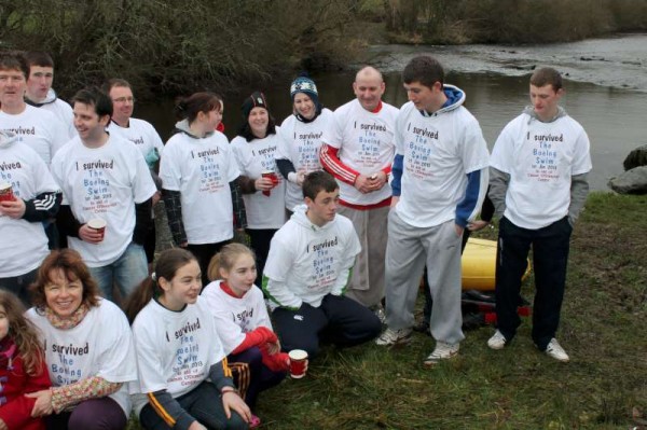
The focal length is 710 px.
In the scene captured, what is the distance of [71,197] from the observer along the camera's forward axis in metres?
4.48

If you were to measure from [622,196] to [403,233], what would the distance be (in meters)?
6.41

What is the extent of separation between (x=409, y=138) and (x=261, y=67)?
17257 millimetres

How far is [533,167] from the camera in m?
4.71

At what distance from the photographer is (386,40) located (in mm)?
36156

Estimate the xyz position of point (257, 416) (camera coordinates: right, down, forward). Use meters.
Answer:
(-0.39, 1.20, 4.22)

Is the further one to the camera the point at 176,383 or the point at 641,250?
the point at 641,250

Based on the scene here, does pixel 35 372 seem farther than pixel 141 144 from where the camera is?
No

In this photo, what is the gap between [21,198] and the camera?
4207mm

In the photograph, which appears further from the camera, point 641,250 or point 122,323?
point 641,250

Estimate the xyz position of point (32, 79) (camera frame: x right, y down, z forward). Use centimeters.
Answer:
(-209, -98, 512)

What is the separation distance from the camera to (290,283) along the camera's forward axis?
15.8ft

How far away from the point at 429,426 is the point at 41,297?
7.43 feet

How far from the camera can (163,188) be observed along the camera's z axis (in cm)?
502

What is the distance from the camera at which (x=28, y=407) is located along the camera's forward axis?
3494 mm

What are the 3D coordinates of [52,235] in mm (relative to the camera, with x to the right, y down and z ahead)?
(-1780, 134, 4676)

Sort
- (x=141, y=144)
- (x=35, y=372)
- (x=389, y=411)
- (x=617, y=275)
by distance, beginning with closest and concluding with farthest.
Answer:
(x=35, y=372), (x=389, y=411), (x=141, y=144), (x=617, y=275)

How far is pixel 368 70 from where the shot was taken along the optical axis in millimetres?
5199

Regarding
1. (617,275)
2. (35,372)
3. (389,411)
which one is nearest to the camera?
(35,372)

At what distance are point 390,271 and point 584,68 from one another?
25796mm

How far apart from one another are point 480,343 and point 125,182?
2.74 meters

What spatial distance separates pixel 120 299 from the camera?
4.97m

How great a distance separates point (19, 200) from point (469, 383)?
117 inches
